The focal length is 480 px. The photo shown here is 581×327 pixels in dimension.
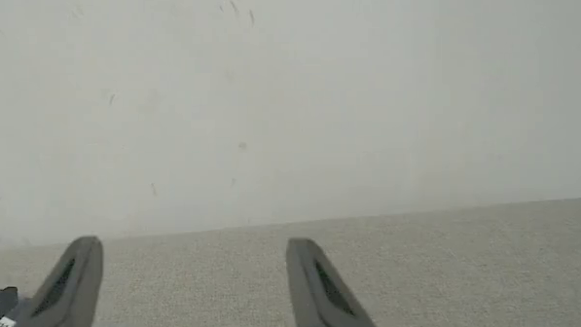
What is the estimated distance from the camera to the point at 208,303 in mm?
371

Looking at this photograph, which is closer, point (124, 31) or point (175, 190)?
point (124, 31)

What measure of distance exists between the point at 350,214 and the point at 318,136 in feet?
0.405

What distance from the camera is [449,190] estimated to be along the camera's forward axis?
67.1cm

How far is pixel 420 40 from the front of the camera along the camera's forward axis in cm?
58.2

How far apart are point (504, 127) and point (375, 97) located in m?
0.165

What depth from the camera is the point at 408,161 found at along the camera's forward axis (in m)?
0.647

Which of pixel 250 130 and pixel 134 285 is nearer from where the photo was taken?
pixel 134 285

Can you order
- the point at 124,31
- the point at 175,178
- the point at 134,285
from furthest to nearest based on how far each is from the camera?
the point at 175,178, the point at 124,31, the point at 134,285

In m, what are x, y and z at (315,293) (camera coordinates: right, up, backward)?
(0.005, -0.025, -0.092)

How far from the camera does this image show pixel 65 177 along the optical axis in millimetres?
604

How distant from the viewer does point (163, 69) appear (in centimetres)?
56.0

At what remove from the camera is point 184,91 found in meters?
0.575

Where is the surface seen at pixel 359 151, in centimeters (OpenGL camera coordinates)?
(8.5, 1.4, -63.3)

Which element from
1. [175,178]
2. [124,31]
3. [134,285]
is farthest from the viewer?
[175,178]

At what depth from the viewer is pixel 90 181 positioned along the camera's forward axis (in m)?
0.610

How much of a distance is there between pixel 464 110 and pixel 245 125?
26.2 centimetres

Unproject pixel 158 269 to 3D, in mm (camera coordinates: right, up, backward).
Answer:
(-120, -98, -424)

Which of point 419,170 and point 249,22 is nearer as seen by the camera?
point 249,22

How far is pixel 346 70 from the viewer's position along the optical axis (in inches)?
23.10

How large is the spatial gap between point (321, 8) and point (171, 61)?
179 millimetres

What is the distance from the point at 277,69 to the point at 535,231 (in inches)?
12.13

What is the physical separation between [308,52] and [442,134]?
199mm
